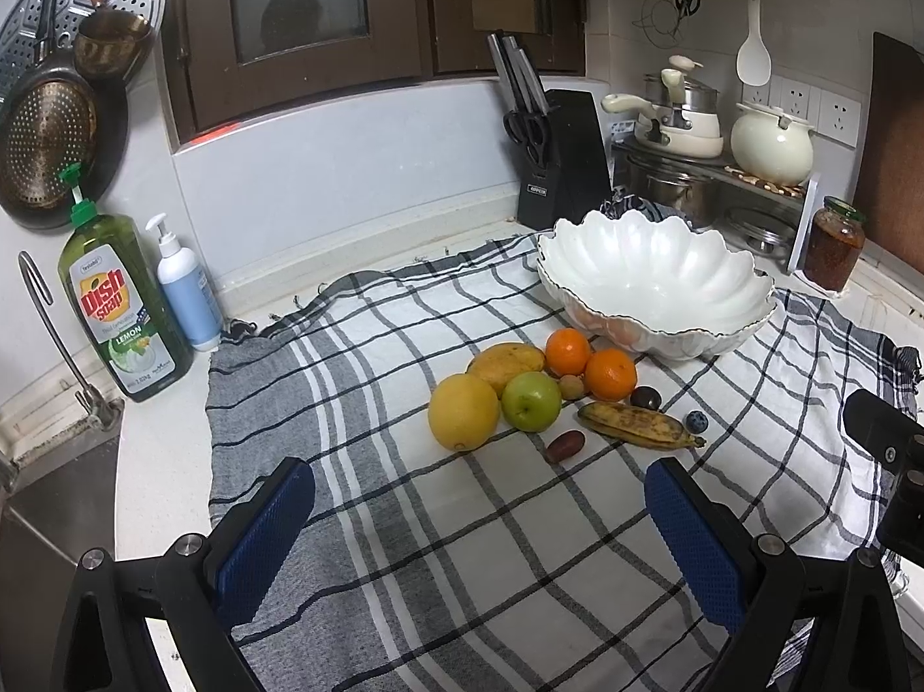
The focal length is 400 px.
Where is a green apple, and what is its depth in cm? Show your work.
Pixel: (533, 402)
Edge pixels: (501, 402), (561, 402)
Span in the image = 561 - 501 = 60 px
Real span ≈ 4.7 cm
Distance = focal length × real span / span in the image = 400 × 4.7 / 60 = 31.3 cm
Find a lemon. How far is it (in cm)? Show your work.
Pixel: (463, 404)
Edge pixels: (463, 374), (463, 450)
Span in the image = 450 - 374 = 76 px
Real span ≈ 5.8 cm
Distance = focal length × real span / span in the image = 400 × 5.8 / 76 = 30.5 cm
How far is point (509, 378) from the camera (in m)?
0.34
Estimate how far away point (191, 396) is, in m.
0.38
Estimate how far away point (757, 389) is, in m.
0.34
